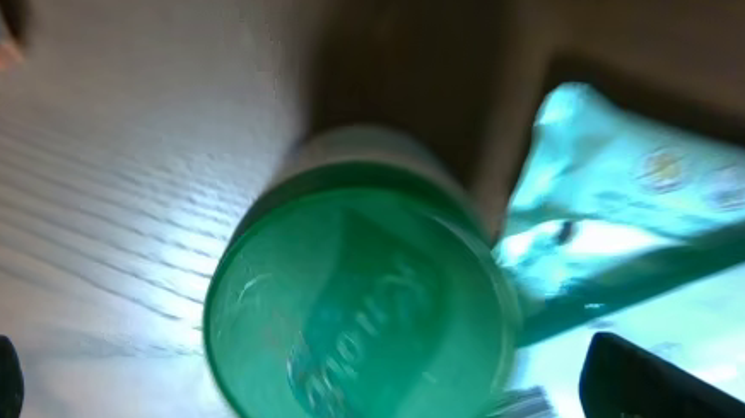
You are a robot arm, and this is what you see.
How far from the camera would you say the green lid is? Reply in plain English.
11.1 centimetres from the camera.

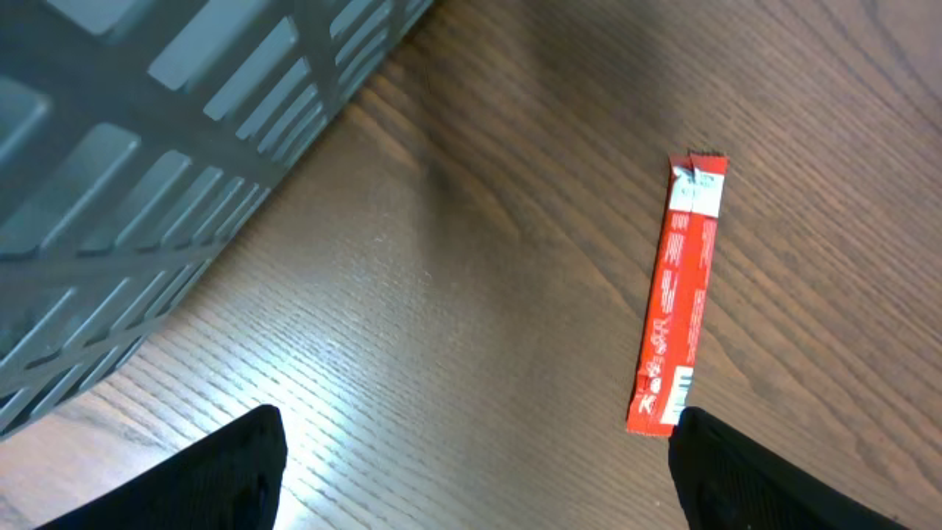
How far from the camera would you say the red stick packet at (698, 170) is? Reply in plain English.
26.2 centimetres from the camera.

